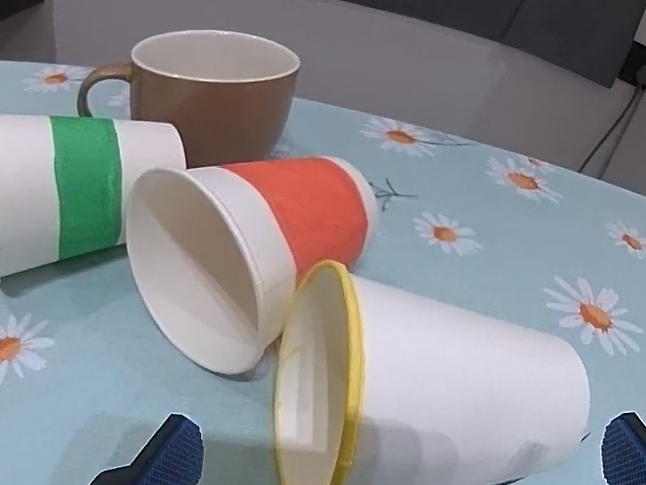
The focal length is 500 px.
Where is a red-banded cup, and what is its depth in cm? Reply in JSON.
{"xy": [253, 255], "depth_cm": 14.6}
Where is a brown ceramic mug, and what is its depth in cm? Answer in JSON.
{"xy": [212, 89], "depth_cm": 21.8}
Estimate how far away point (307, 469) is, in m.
0.15
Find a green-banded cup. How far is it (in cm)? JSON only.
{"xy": [74, 190], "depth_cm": 16.1}
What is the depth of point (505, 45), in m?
0.84
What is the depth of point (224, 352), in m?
0.18
